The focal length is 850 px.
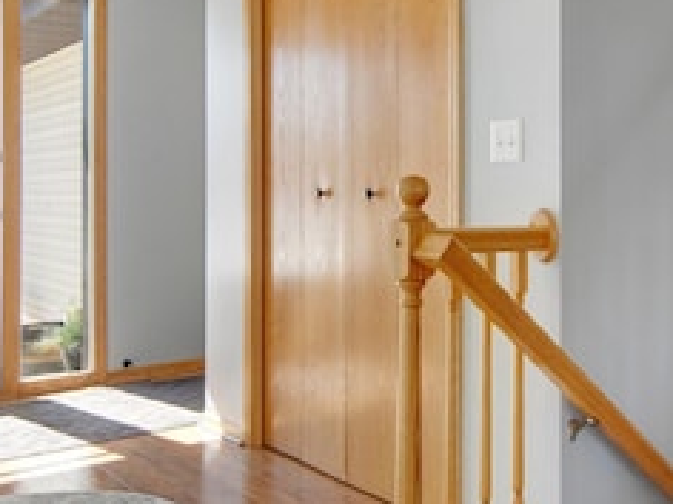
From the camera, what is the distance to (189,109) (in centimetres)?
503

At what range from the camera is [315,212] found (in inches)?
124

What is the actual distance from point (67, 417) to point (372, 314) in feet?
6.51

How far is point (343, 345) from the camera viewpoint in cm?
302

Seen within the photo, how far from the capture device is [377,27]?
9.09ft

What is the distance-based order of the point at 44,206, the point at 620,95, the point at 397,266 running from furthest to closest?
the point at 44,206 → the point at 620,95 → the point at 397,266

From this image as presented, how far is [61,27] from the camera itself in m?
4.72

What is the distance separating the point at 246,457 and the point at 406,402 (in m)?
1.69

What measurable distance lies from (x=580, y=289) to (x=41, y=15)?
3.56m

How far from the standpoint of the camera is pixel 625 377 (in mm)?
2264

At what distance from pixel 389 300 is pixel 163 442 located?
1.43 metres

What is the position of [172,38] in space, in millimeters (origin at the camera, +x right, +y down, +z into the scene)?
(-900, -1229, 4953)

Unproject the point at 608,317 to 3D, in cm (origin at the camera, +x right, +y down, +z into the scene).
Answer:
(74, 18, 222)

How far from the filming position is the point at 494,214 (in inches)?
90.3

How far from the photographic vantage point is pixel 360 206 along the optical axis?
9.50 feet

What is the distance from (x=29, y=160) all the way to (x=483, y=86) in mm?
3098

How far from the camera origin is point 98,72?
474 cm

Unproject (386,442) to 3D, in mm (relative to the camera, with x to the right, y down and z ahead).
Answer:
(181, 615, 2841)

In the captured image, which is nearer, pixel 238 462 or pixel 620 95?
pixel 620 95

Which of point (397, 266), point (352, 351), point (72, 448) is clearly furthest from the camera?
point (72, 448)

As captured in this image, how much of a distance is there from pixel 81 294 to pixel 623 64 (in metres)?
3.48

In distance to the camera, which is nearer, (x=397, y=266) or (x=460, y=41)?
(x=397, y=266)
